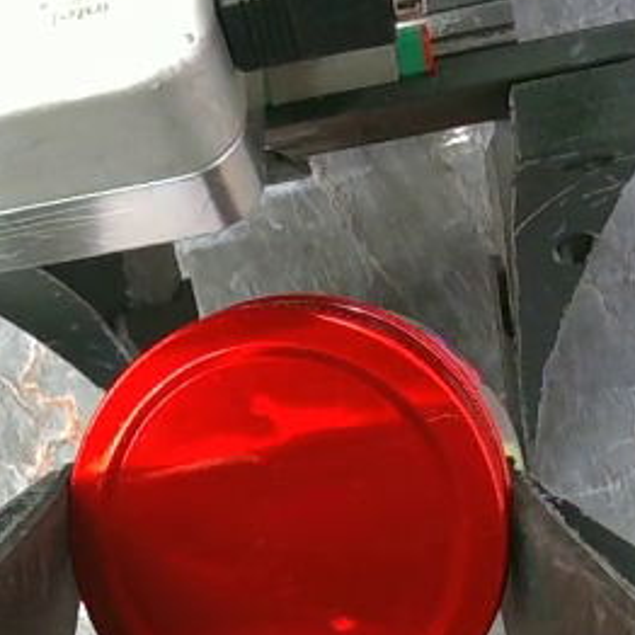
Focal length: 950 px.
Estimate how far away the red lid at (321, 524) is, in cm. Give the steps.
Real size ≈ 6.1 cm
Opposite edges: (71, 524), (505, 524)
Size in the image = 505 − 71 = 434 px
Distance from the camera = focal length × real size / size in the image = 950 × 6.1 / 434 = 13.4 cm
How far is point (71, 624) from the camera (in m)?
0.138
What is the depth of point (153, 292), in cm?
21.3
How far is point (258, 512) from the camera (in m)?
0.131
